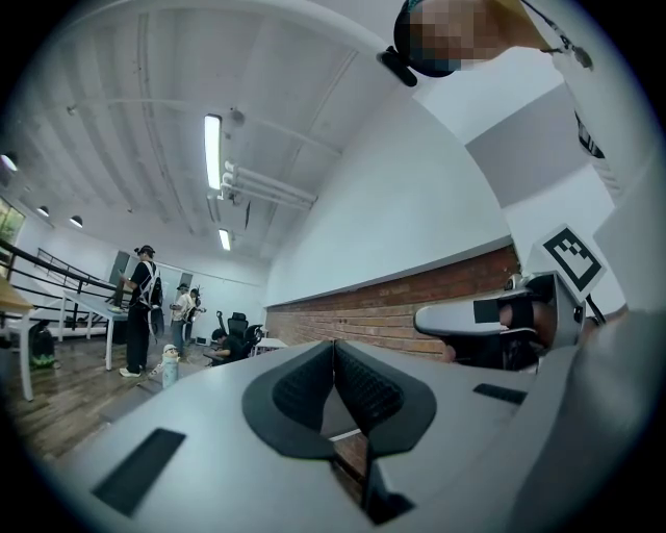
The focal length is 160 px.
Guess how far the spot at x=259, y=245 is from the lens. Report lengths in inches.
about 186.7 inches
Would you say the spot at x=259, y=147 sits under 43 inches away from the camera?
nope
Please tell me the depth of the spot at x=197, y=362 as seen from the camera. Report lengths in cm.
about 231.7 centimeters
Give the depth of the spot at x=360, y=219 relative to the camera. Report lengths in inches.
about 44.9 inches
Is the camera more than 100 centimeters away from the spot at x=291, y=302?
yep
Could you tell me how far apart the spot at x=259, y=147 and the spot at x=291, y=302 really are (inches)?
about 95.1 inches
